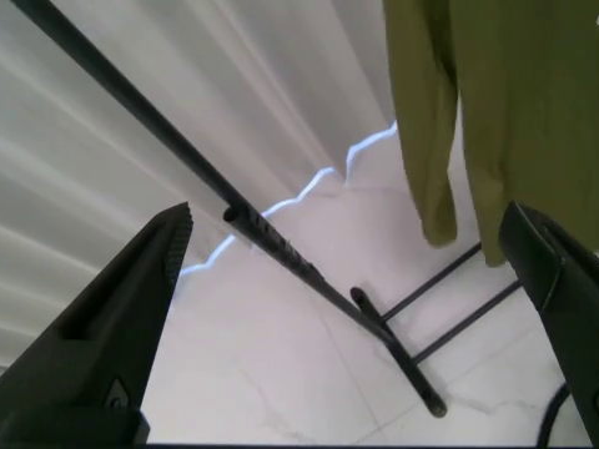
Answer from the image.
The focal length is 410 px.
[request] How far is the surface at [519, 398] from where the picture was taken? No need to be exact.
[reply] The surface at [519, 398] sits about 90 centimeters away.
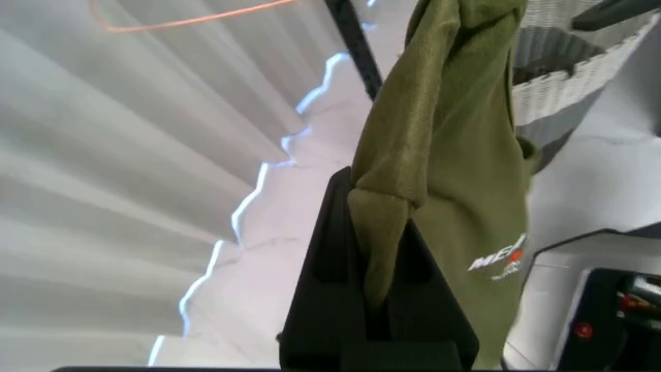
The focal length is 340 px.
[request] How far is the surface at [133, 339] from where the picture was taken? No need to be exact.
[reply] The surface at [133, 339] sits about 118 centimeters away.
